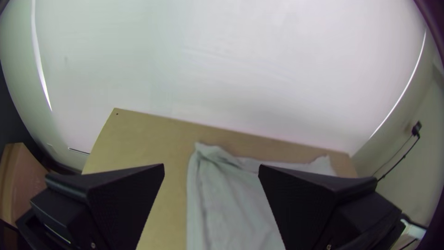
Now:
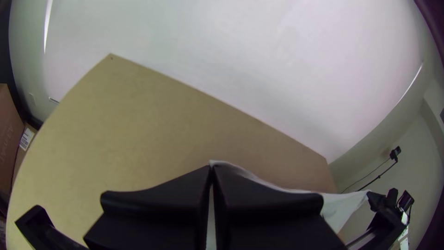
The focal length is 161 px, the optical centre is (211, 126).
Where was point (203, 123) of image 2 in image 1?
[218, 162]
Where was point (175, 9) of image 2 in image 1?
[161, 54]
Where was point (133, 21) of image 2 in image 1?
[125, 74]
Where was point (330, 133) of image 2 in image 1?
[348, 129]
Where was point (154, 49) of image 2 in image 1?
[154, 96]
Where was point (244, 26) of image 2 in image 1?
[238, 53]
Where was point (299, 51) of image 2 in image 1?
[303, 63]
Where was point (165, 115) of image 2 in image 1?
[180, 165]
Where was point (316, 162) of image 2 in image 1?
[337, 163]
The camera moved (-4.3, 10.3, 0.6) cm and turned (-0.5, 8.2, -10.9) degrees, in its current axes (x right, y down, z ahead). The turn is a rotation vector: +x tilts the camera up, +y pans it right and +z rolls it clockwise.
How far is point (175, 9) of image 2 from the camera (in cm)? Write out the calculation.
Same point in image 1: (161, 54)
Lens distortion: too large to triangulate
Depth ≈ 34.5 cm
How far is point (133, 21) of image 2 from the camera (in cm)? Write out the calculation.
Same point in image 1: (125, 74)
Lens distortion: too large to triangulate
Depth ≈ 35.5 cm
